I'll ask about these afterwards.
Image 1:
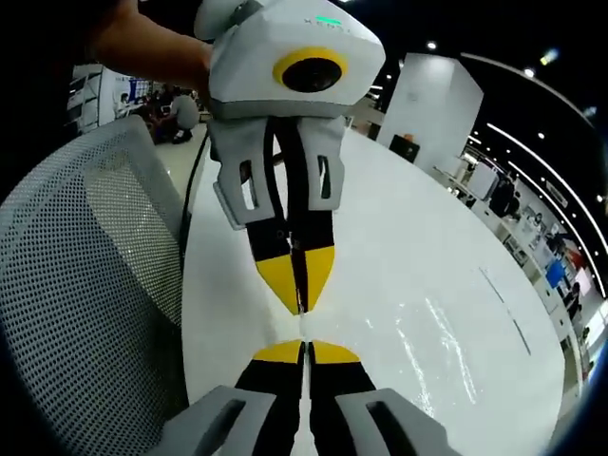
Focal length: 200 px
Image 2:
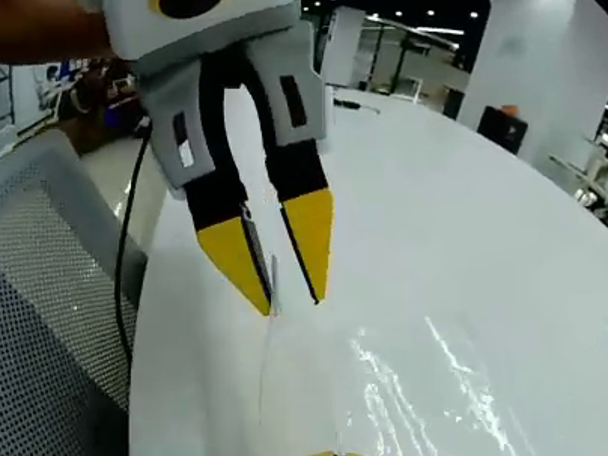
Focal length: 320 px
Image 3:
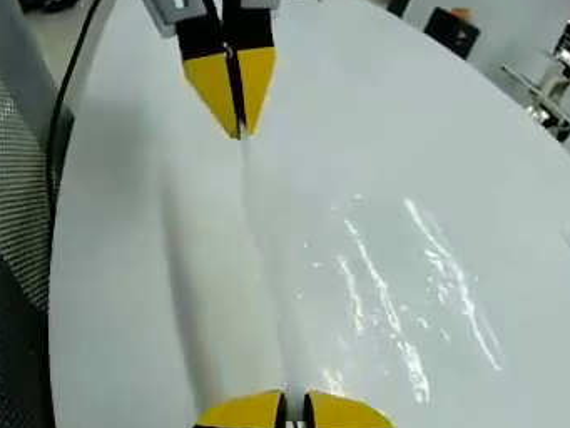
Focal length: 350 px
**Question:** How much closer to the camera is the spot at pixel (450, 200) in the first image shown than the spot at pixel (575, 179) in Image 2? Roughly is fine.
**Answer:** 964 millimeters

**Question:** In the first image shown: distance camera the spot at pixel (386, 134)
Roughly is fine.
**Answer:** ~2070 millimeters

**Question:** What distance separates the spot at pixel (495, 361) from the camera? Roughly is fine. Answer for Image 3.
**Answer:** ~207 millimeters

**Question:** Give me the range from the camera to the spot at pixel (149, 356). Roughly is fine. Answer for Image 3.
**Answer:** ~150 millimeters

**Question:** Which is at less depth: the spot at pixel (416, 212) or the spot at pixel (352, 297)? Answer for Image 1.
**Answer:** The spot at pixel (352, 297)

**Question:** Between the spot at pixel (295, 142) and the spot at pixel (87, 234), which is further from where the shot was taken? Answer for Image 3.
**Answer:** The spot at pixel (295, 142)

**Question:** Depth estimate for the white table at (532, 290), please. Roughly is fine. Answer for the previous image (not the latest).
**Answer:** ~314 millimeters

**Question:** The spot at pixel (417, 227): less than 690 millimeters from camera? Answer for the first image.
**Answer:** Yep

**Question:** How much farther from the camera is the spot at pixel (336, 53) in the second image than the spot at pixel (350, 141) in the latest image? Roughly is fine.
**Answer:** 4369 millimeters

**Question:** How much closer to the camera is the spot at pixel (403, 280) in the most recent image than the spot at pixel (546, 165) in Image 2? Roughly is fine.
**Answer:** 1593 millimeters

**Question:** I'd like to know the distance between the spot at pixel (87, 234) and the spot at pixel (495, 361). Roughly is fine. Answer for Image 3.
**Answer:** ~284 millimeters

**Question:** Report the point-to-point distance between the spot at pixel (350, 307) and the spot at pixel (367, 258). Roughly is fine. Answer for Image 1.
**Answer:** ~89 millimeters

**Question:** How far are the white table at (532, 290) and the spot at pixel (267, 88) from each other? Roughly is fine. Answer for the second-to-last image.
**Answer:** ~372 millimeters

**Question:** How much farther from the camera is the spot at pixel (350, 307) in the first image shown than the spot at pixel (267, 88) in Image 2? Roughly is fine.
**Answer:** 67 millimeters

